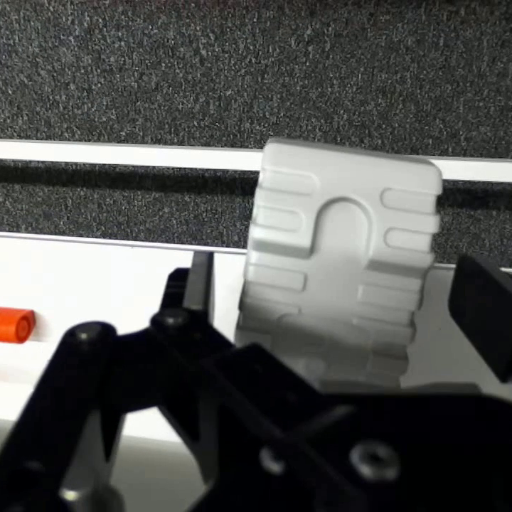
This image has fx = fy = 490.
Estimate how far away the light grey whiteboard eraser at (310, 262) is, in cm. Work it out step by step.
True size ≈ 5.5 cm
Edges: (247, 253), (425, 279)
Apparent size = sqrt((425 - 247)^2 + (279 - 253)^2) = 180 px
Depth = focal length * true size / apparent size = 490 * 5.5 / 180 = 15.0 cm
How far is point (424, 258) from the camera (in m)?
0.147
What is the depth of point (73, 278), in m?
0.241
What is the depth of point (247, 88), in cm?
82.0
